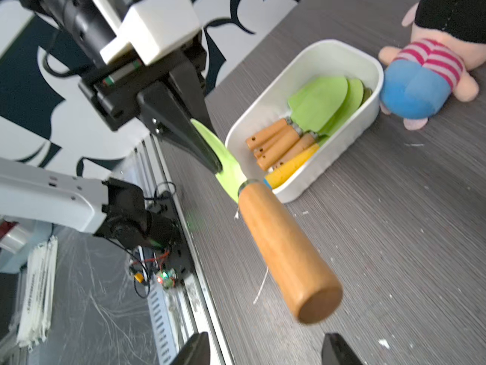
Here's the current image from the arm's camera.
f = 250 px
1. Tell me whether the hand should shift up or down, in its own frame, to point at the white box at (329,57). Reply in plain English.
To aim directly at the white box at (329,57), the end effector must shift, in its own frame, up.
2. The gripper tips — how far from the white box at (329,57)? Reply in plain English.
From the end effector fingertips to the white box at (329,57) it is 42.8 centimeters.
